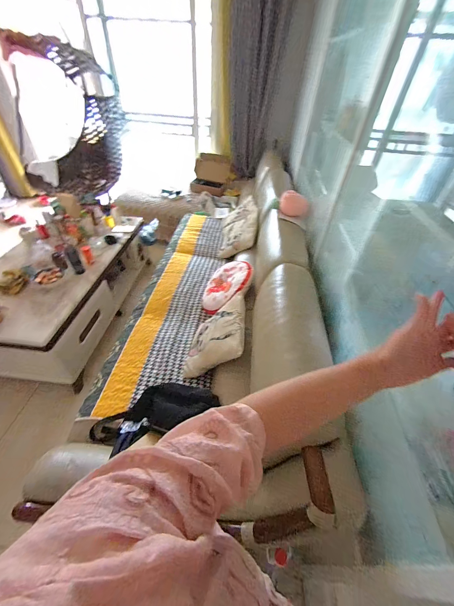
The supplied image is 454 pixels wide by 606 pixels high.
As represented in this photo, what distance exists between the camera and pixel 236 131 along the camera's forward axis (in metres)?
2.191

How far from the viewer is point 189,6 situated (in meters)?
1.812

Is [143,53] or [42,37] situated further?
[143,53]

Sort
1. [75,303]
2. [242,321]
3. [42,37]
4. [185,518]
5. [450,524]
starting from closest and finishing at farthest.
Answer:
1. [185,518]
2. [450,524]
3. [242,321]
4. [75,303]
5. [42,37]

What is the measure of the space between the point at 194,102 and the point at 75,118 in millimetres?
1004

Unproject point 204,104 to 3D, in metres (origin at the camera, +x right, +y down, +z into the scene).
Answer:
(-0.202, -1.748, 2.179)

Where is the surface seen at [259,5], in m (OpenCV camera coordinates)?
(0.211, -1.925, 1.605)

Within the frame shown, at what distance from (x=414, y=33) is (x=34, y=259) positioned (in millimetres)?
2912

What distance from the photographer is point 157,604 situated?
0.145 m

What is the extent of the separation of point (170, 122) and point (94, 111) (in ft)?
2.609

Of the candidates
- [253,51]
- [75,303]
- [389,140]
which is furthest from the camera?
[389,140]

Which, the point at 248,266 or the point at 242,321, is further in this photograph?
the point at 248,266

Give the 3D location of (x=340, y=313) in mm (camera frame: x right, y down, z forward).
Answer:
(368, 33, 802)

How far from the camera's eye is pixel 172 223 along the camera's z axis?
87.41 inches

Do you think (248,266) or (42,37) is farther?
(42,37)

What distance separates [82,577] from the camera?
127 millimetres

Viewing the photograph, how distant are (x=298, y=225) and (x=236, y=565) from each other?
1292 mm

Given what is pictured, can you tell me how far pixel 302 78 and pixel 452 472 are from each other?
247.3 cm

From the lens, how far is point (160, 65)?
211.7cm

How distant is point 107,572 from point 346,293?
81.1 centimetres

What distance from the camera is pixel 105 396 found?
41.17 inches

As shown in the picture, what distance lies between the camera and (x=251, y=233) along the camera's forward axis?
1591 mm

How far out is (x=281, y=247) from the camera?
119.0 cm
